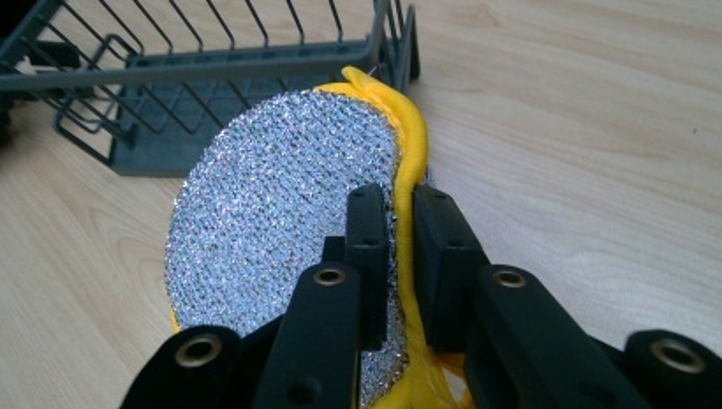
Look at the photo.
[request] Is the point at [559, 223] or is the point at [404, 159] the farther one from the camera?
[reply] the point at [559, 223]
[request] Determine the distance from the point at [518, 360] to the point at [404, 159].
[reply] around 71 millimetres
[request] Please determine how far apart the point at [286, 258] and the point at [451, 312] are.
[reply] around 58 millimetres
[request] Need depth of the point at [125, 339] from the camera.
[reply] around 240 millimetres
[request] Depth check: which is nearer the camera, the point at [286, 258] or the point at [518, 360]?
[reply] the point at [518, 360]
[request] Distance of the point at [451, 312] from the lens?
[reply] around 81 millimetres
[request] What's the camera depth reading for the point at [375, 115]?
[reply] around 124 millimetres
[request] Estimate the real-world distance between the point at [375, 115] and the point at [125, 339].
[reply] around 223 millimetres
